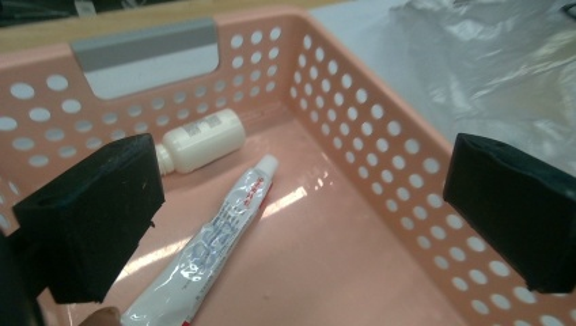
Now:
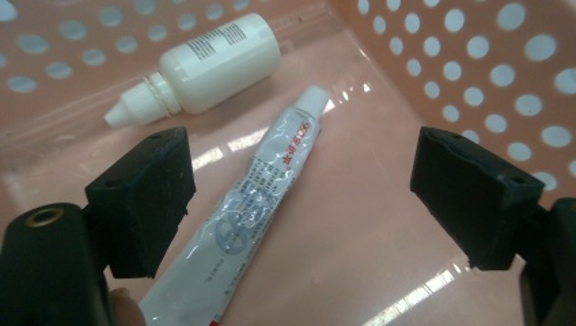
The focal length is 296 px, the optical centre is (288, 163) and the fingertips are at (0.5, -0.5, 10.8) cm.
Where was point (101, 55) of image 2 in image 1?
[123, 133]
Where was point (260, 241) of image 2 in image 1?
[225, 259]
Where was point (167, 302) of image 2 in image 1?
[151, 305]
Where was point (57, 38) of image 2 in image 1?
[99, 123]
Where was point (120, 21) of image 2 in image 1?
[140, 113]
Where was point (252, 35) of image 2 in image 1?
[226, 122]
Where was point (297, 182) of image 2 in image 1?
[254, 219]
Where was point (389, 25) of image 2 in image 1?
[319, 116]
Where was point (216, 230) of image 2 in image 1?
[193, 251]
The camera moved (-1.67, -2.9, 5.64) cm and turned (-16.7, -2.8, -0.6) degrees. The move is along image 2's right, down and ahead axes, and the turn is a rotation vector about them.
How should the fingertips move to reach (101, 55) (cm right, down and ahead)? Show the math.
Match in image 1: (123, 133)
Lens distortion: small
With the camera's turn undone = (123, 133) rotated by (16.7, 2.8, 0.6) degrees = (131, 41)
Shift in x = 131 - 101 = 30 px
Pixels from centre = 131 - 288 = -157 px
Depth = (focal length * move right - pixels from centre * move ahead) / shift = (296 * (-1.67) - (-157) * 5.64) / 30 = (-494.32 - (-885.48)) / 30 = 391.16 / 30 = 13.0 cm
Right of the camera = (x - centre x) * depth / focal length = (101 - 288) * 13.0 / 296 = -8.2 cm
Down from the camera = (y - centre y) * depth / focal length = (55 - 163) * 13.0 / 296 = -4.7 cm
From the fingertips = (right, down, depth) - fingertips = (-8.2, -4.7, 13.0) - (0.5, -0.5, 10.8) = (-8.7, -4.2, 2.2) cm
Is that point where the fingertips would close? no
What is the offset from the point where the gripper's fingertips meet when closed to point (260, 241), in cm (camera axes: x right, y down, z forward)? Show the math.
Match in image 1: (225, 259)
Lens distortion: small
With the camera's turn undone = (225, 259) rotated by (16.7, 2.8, 0.6) degrees = (242, 169)
Shift in y = 169 - 241 = -72 px
Pixels from centre = 169 - 163 = 6 px
Depth = (focal length * move down - pixels from centre * move ahead) / shift = (296 * (-2.9) - 6 * 5.64) / (-72) = (-858.4 - 33.84) / (-72) = -892.24 / (-72) = 12.4 cm
Right of the camera = (x - centre x) * depth / focal length = (260 - 288) * 12.4 / 296 = -1.2 cm
Down from the camera = (y - centre y) * depth / focal length = (241 - 163) * 12.4 / 296 = 3.3 cm
From the fingertips = (right, down, depth) - fingertips = (-1.2, 3.3, 12.4) - (0.5, -0.5, 10.8) = (-1.7, 3.8, 1.6) cm
Is that point where the fingertips would close? no
